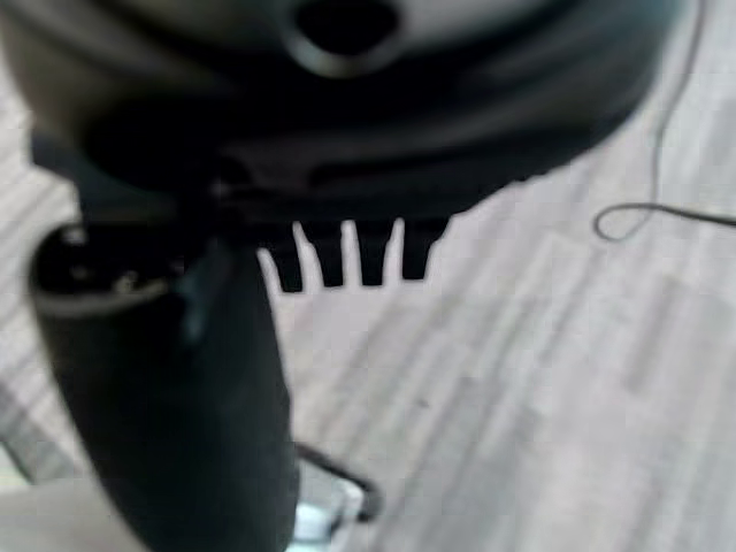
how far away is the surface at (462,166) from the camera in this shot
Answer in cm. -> 5.9 cm
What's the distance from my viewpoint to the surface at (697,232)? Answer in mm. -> 640 mm
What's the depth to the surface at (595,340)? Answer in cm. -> 59.4 cm
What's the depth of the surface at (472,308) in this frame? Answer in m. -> 0.640 m
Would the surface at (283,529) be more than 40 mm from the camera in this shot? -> Yes
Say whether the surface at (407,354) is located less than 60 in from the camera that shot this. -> Yes
